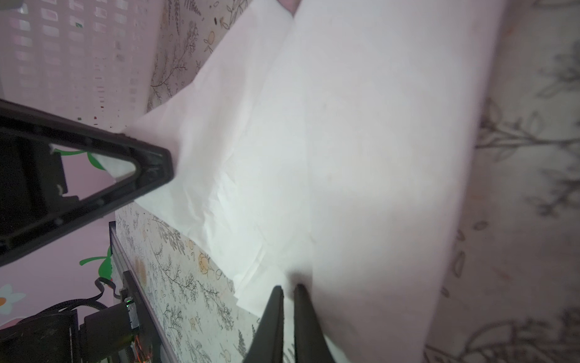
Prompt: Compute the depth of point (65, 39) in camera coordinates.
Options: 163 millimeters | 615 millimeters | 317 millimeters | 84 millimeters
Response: 163 millimeters

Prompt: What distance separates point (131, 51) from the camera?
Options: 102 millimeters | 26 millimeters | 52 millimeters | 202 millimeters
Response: 202 millimeters

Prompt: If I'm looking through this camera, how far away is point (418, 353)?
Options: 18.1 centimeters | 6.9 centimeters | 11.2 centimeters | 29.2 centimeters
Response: 6.9 centimeters

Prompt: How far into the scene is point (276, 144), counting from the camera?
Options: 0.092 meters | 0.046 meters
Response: 0.092 meters

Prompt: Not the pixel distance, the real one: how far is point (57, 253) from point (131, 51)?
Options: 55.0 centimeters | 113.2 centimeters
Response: 55.0 centimeters

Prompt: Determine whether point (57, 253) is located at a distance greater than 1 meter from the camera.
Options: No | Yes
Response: No

